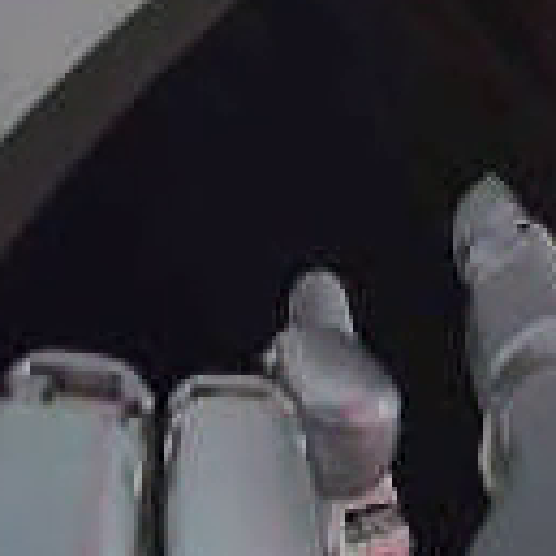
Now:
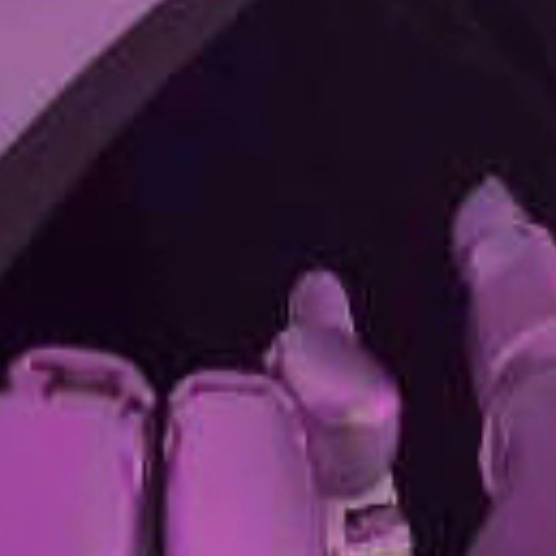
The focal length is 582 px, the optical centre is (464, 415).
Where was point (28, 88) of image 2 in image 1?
[17, 86]
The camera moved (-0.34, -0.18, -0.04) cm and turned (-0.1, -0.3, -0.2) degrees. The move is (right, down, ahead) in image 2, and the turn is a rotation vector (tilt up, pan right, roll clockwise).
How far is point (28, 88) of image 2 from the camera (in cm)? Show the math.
Same point in image 1: (17, 86)
Lens distortion: too large to triangulate
Depth ≈ 16.2 cm
